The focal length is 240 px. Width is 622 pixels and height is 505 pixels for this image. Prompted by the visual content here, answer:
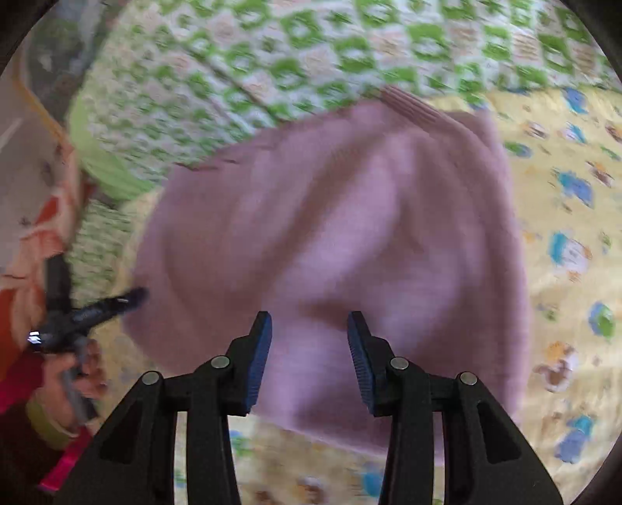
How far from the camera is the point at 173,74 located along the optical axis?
0.22 m

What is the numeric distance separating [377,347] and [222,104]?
336 millimetres

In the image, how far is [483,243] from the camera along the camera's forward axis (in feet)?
0.33

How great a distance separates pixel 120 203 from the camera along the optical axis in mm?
554

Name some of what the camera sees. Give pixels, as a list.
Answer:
- red sleeve (20, 381)

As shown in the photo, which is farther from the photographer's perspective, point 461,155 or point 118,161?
point 118,161

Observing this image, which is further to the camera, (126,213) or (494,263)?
(126,213)

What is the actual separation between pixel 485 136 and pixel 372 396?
17.1 cm

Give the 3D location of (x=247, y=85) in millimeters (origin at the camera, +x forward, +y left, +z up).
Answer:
(234, 76, 212)

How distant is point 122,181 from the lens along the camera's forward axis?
0.48 m

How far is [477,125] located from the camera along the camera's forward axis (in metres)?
0.12

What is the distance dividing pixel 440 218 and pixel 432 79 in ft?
0.58

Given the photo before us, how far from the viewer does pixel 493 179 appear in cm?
10.4

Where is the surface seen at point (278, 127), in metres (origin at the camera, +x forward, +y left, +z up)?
(0.277, 0.039, 0.167)

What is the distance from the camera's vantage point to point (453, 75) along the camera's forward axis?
0.513ft

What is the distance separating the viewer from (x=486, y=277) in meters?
0.10

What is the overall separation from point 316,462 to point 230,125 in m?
0.40

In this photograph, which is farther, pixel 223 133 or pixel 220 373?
pixel 223 133
